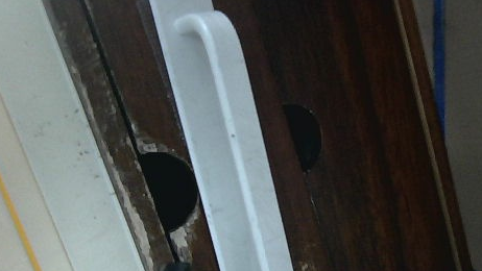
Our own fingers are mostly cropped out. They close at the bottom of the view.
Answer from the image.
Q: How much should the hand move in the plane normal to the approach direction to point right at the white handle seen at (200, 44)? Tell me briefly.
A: Move 0.060 m left and 0.071 m up.
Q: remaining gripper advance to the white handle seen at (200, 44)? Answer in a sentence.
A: Along where the gripper points, the separation between its tips and the white handle is 0.078 m.
